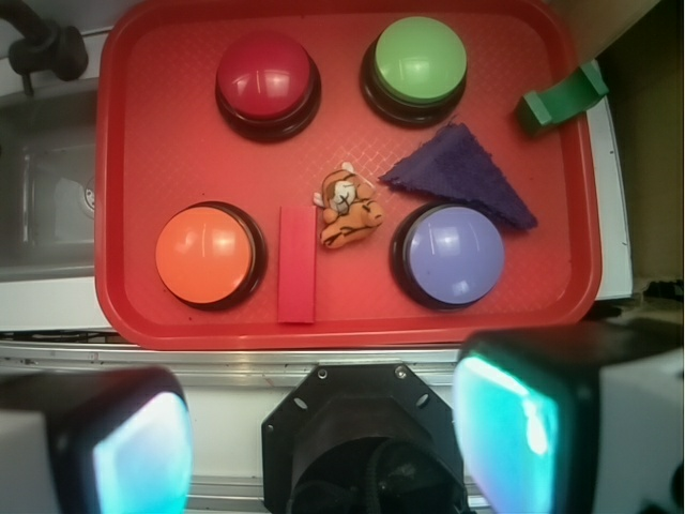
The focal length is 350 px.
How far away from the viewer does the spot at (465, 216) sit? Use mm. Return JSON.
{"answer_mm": 261}
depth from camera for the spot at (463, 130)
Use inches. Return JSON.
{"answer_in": 11.0}
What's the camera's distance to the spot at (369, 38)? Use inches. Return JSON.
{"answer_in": 11.8}
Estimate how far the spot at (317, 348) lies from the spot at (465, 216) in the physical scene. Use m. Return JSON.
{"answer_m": 0.152}
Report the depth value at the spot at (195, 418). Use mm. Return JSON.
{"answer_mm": 280}
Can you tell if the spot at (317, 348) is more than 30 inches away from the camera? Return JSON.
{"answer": false}
